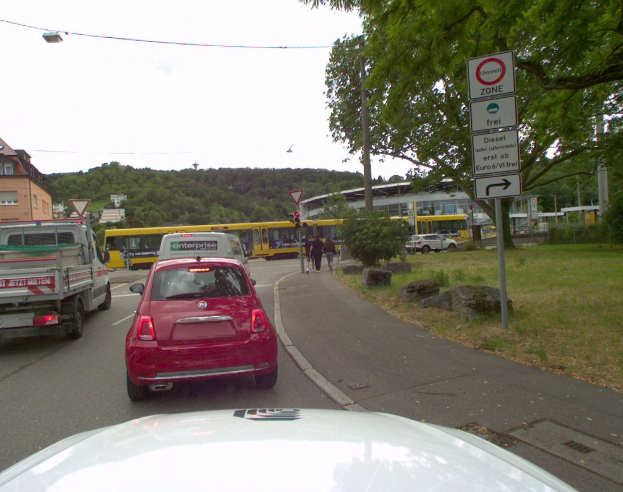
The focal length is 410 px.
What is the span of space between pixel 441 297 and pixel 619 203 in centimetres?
2174

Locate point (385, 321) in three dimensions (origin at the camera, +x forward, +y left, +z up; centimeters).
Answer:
(761, -129, -136)

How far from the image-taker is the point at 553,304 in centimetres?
771

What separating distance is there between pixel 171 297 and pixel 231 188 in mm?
44580

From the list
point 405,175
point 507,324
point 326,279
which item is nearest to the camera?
point 507,324

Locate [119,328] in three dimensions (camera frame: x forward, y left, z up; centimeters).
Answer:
(784, 394, -167)

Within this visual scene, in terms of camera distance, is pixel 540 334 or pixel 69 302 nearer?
pixel 540 334

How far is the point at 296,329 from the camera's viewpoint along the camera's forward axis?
24.0ft

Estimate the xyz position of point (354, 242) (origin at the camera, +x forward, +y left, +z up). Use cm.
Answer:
(1865, -179, 15)

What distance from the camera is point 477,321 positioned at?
6.74 meters

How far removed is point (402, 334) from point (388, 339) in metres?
0.42

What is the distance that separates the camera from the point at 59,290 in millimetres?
5930

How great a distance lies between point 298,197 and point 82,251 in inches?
502

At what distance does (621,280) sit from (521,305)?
148 inches

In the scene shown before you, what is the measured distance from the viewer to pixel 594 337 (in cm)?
564

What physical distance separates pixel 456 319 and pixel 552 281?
5.16m

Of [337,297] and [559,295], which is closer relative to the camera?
[559,295]

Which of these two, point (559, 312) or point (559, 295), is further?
point (559, 295)

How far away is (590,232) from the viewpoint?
31209 mm

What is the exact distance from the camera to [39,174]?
49.7m

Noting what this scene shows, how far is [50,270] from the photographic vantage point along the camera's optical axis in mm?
7550

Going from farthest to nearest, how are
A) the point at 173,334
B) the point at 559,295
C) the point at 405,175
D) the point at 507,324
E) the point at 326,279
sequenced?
the point at 405,175 > the point at 326,279 > the point at 559,295 > the point at 507,324 > the point at 173,334

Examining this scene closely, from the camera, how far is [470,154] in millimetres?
6409
